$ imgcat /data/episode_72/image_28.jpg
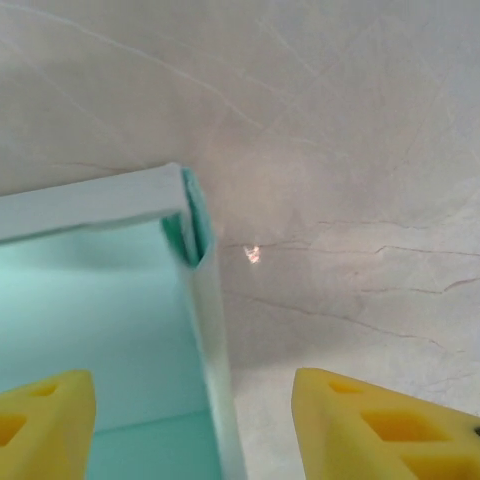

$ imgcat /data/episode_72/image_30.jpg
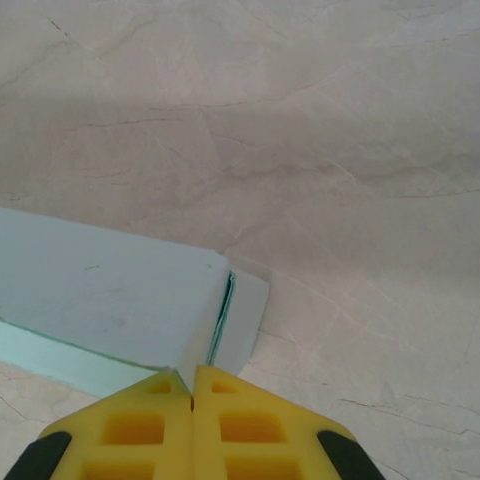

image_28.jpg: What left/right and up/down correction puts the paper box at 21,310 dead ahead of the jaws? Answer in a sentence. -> Correction is 5.1 centimetres to the left and 0.1 centimetres up.
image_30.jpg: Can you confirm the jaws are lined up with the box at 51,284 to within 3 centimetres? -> no
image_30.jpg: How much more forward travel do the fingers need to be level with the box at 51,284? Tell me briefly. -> The box at 51,284: 2.4 centimetres.
